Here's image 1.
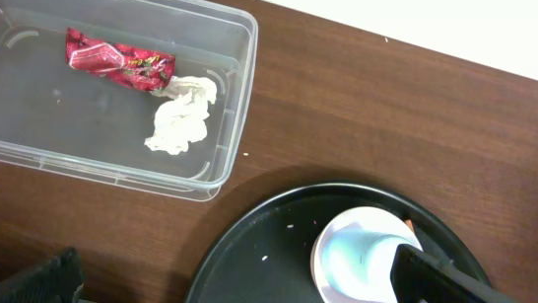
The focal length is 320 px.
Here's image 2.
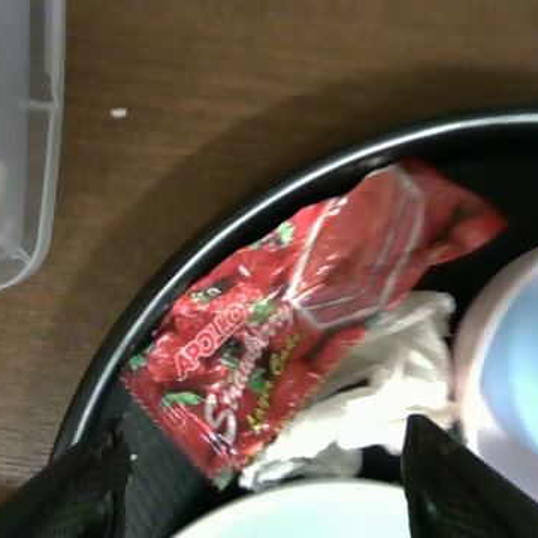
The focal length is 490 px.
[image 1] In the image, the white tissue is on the left.
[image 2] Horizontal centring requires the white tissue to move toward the left.
